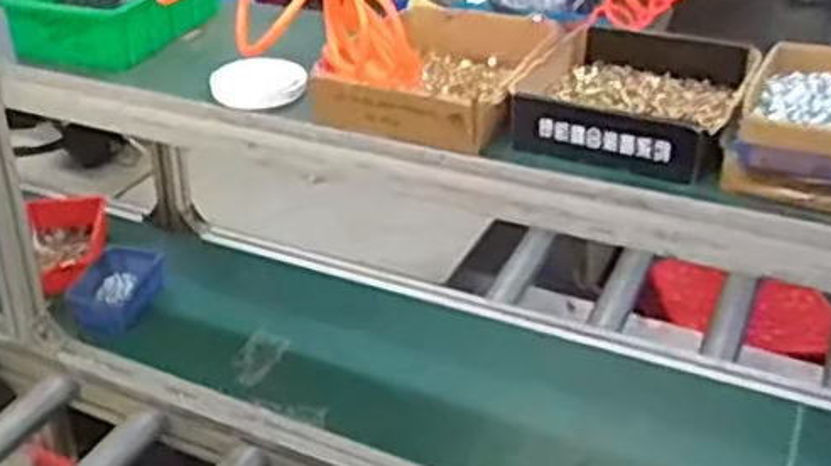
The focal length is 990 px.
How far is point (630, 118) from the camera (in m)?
0.91
